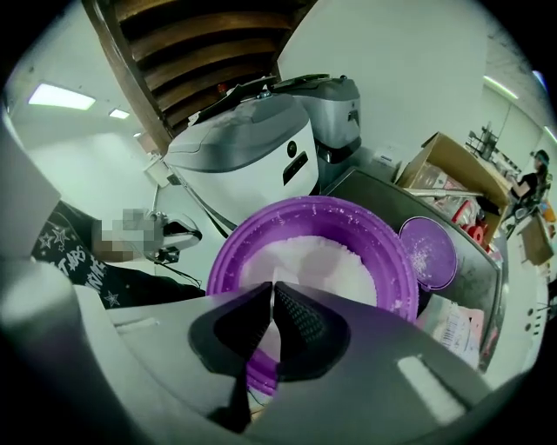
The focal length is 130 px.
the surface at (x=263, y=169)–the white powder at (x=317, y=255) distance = 27.3 centimeters.
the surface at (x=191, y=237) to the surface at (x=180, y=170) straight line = 27.8 centimeters.
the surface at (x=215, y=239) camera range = 146.9 centimeters.
